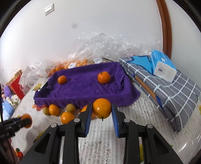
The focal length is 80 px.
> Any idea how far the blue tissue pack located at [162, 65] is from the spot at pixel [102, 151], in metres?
about 0.278 meters
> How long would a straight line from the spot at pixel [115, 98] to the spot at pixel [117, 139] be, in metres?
about 0.089 meters
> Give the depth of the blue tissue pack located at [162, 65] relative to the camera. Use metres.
about 0.187 meters
